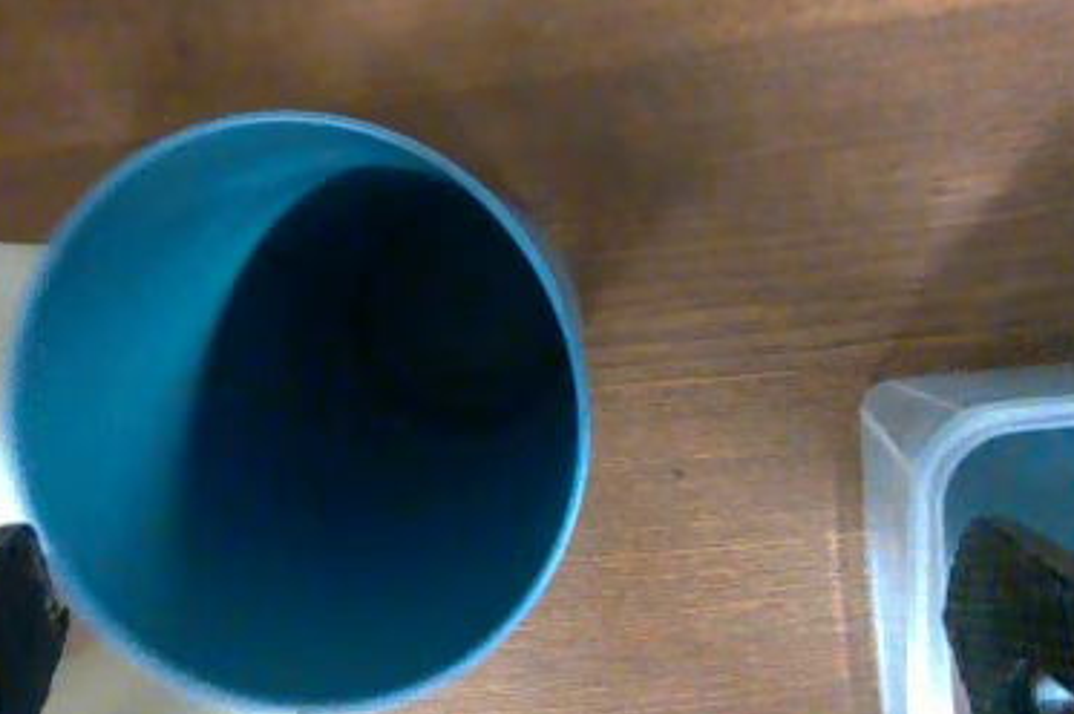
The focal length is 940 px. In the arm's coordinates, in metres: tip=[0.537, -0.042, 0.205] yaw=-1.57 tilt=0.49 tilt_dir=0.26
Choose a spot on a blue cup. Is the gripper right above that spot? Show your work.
Blue cup: at (300, 416)
Going straight down, the gripper lands at: (595, 358)
Gap right in the image ≈ -0.073 m
Gap up in the image ≈ -0.010 m
Image right, in the arm's axes = (cos(yaw), sin(yaw)) = (cos(-1.57), sin(-1.57)) = (0.001, -1.000)
Image up, in the arm's axes = (-sin(yaw), cos(yaw)) = (1.000, 0.001)
Move = gap right × image right + gap up × image up = -0.073 × (0.001, -1.000) + (-0.010) × (1.000, 0.001) = (-0.010, 0.073) m
Target = tip + move = (0.537, -0.042) + (-0.010, 0.073) = (0.527, 0.031) m
Distance to move = √((-0.010)² + 0.073²) = 0.074 m
Lined up (within 0.02 m)? 0.074 ≥ 0.02, so no
